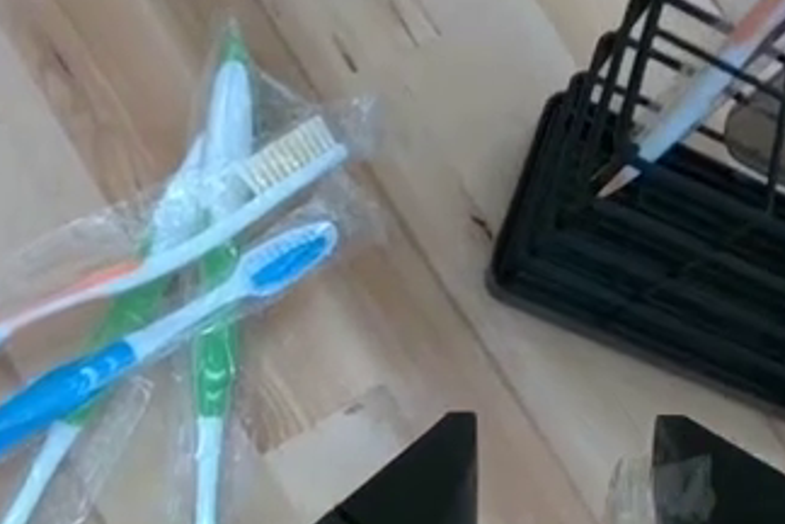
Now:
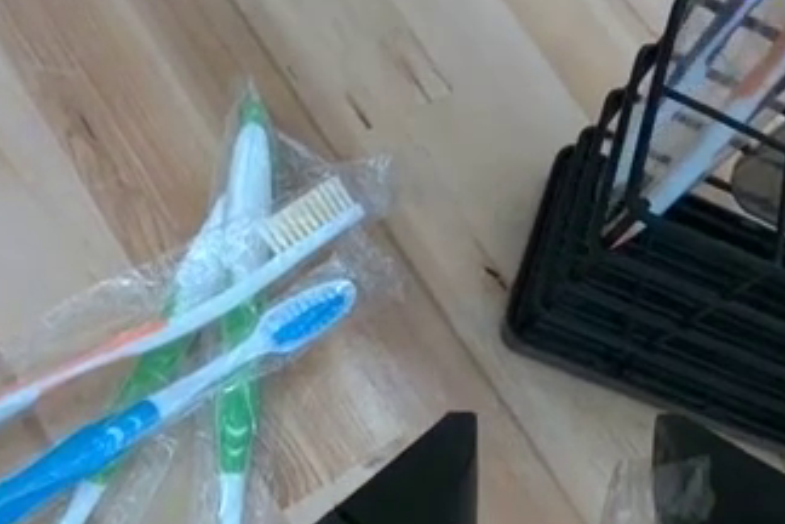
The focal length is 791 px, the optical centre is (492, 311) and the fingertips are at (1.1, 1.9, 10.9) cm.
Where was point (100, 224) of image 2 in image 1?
[74, 161]
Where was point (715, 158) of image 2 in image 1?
[710, 106]
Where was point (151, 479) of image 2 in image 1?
[127, 420]
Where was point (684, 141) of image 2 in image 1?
[676, 88]
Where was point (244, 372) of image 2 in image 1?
[223, 314]
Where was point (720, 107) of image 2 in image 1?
[714, 52]
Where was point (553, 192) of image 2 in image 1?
[542, 140]
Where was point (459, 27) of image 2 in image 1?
out of view
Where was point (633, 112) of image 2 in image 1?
[625, 57]
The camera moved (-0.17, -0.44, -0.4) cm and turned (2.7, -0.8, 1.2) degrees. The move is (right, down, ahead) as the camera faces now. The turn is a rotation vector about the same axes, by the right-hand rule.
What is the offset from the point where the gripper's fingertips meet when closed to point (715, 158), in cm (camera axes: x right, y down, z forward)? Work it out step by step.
In image 1: (710, 106)
Lens distortion: small
Corrected for the turn = (710, 106) rotated by (-2.7, 0.8, -1.2) degrees = (715, 140)
Disparity in y = 140 - 158 = -18 px
Pixels from centre = 140 - 311 = -171 px
Depth = (focal length * move down - pixels from centre * move ahead) / disparity = (791 * (-0.44) - (-171) * (-0.4)) / (-18) = (-348.04 - 68.4) / (-18) = -416.44 / (-18) = 23.1 cm
Right of the camera = (x - centre x) * depth / focal length = (715 - 492) * 23.1 / 791 = 6.5 cm
Down from the camera = (y - centre y) * depth / focal length = (158 - 311) * 23.1 / 791 = -4.5 cm
Offset = (right, down, depth) - fingertips = (6.5, -4.5, 23.1) - (1.1, 1.9, 10.9) = (5.4, -6.4, 12.2) cm
Between the fingers? no
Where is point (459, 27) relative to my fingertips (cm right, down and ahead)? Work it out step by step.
In image 1: out of view, so can't triangulate
Estimated depth ≈ 31.2 cm
Right of the camera = (x - centre x) * depth / focal length = (459 - 492) * 31.2 / 791 = -1.3 cm
Down from the camera = (y - centre y) * depth / focal length = (27 - 311) * 31.2 / 791 = -11.2 cm
Offset = (right, down, depth) - fingertips = (-1.3, -11.2, 31.2) - (1.1, 1.9, 10.9) = (-2.4, -13.1, 20.3) cm
Between the fingers? no
